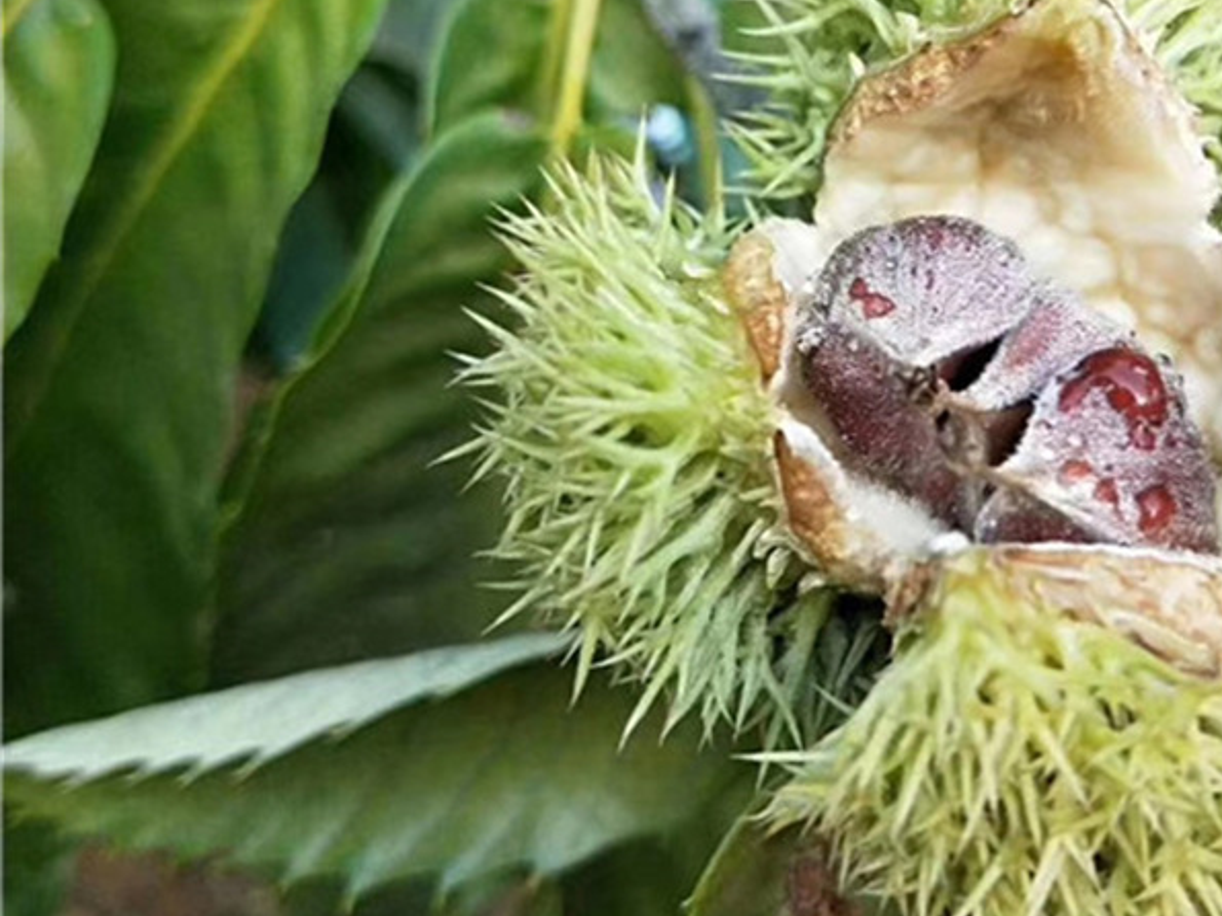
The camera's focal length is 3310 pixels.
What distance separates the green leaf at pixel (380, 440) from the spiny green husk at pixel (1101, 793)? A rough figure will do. Approx. 103 mm
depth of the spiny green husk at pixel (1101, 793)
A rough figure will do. Approx. 211 mm
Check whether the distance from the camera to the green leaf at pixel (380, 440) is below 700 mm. Yes
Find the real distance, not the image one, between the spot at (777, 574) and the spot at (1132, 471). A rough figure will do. Approx. 25 mm
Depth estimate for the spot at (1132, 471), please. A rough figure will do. Approx. 228 mm
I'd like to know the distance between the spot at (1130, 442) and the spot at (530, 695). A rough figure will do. Approx. 58 mm
